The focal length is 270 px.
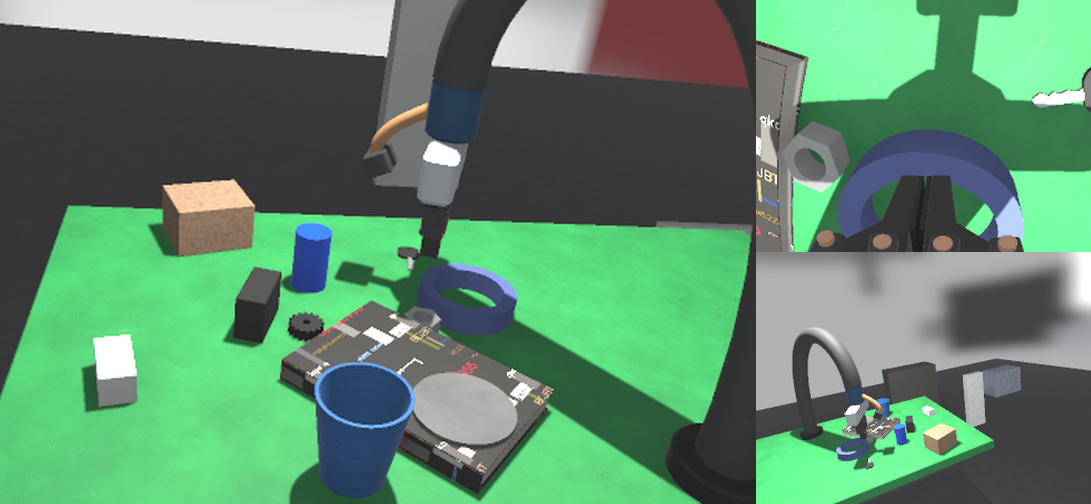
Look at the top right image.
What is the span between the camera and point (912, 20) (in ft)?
0.392

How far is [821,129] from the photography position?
0.144 metres

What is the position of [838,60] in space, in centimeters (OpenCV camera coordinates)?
(-4.3, -3.3, 13.2)

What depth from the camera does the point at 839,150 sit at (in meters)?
0.144

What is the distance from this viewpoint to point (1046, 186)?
14.4 cm

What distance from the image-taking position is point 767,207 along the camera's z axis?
155mm

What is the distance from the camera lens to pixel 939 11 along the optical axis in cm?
11.6

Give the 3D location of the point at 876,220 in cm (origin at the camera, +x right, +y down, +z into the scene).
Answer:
(-3.1, 5.9, 16.7)

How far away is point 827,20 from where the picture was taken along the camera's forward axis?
12.4cm

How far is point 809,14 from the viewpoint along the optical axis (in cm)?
12.4

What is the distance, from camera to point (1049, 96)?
12.1 cm

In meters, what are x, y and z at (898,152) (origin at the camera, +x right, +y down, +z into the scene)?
(-0.011, 0.012, 0.122)
